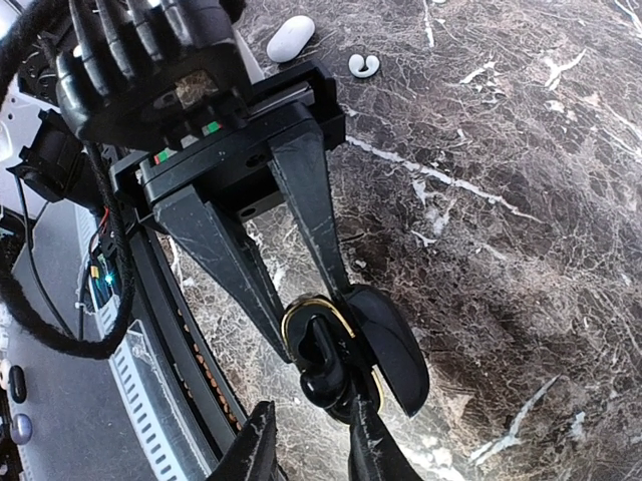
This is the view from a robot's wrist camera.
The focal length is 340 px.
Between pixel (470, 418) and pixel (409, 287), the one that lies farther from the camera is pixel (409, 287).
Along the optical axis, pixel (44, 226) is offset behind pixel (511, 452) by 0.34m.
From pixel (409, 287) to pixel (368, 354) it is 0.11m.
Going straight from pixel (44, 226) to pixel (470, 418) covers 0.68m.
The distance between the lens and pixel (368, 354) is 0.11m.
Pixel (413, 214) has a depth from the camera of 0.23m.
